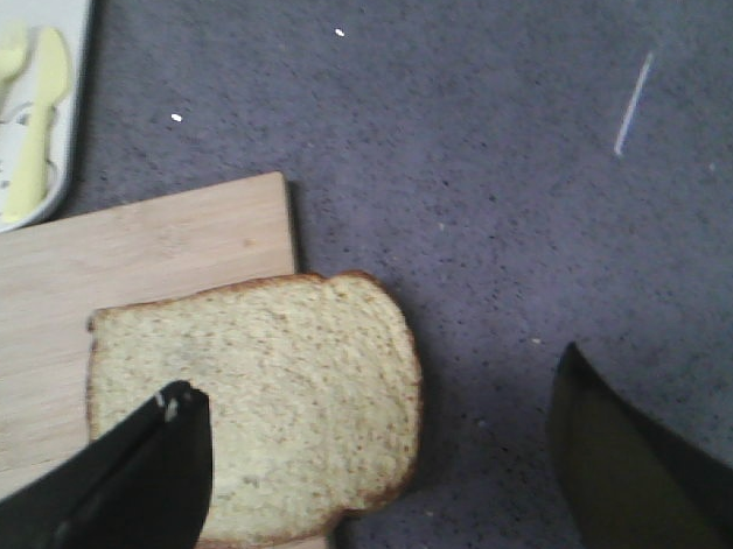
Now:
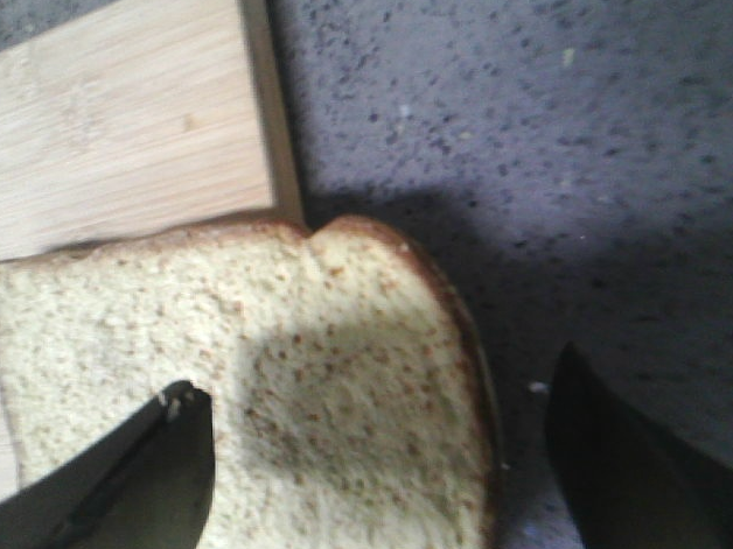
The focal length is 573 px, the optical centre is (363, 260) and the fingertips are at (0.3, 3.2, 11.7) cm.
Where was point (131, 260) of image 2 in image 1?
[217, 297]
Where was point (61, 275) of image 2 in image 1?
[161, 310]
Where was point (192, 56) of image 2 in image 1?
[253, 213]
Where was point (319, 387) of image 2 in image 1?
[331, 351]
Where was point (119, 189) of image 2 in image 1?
[193, 276]
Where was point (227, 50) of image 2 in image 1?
[275, 211]
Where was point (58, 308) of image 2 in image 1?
[154, 330]
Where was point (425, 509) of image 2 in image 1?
[388, 405]
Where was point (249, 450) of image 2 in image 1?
[285, 391]
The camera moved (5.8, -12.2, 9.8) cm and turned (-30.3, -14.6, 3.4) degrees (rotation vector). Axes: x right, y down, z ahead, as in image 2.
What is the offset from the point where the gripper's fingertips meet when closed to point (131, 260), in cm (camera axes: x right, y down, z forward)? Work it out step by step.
Same point in image 1: (217, 297)
Lens distortion: small
Without the rotation = (217, 297) rotated by (30.3, 14.6, -3.4) degrees = (355, -19)
Disparity in y = -19 − 260 = -279 px
Pixels from centre = -19 − 260 = -279 px
Depth = (focal length × move down − pixels from centre × move ahead) / disparity = (573 × (-12.2) − (-279) × 9.8) / (-279) = (-6990.6 − (-2734.2)) / (-279) = -4256.4 / (-279) = 15.3 cm
Right of the camera = (x − centre x) × depth / focal length = (131 − 363) × 15.3 / 573 = -6.2 cm
Down from the camera = (y − centre y) × depth / focal length = (260 − 260) × 15.3 / 573 = 0.0 cm
Offset = (right, down, depth) − fingertips = (-6.2, 0.0, 15.3) − (0.3, 3.2, 11.7) = (-6.5, -3.2, 3.6) cm
Is that point where the fingertips would close? no
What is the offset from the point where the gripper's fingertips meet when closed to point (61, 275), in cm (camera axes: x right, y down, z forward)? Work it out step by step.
Same point in image 1: (161, 310)
Lens distortion: small
Without the rotation = (161, 310) rotated by (30.3, 14.6, -3.4) degrees = (301, 2)
Disparity in y = 2 − 275 = -273 px
Pixels from centre = 2 − 260 = -258 px
Depth = (focal length × move down − pixels from centre × move ahead) / disparity = (573 × (-12.2) − (-258) × 9.8) / (-273) = (-6990.6 − (-2528.4)) / (-273) = -4462.2 / (-273) = 16.3 cm
Right of the camera = (x − centre x) × depth / focal length = (61 − 363) × 16.3 / 573 = -8.6 cm
Down from the camera = (y − centre y) × depth / focal length = (275 − 260) × 16.3 / 573 = 0.4 cm
Offset = (right, down, depth) − fingertips = (-8.6, 0.4, 16.3) − (0.3, 3.2, 11.7) = (-8.9, -2.8, 4.6) cm
Is that point where the fingertips would close? no
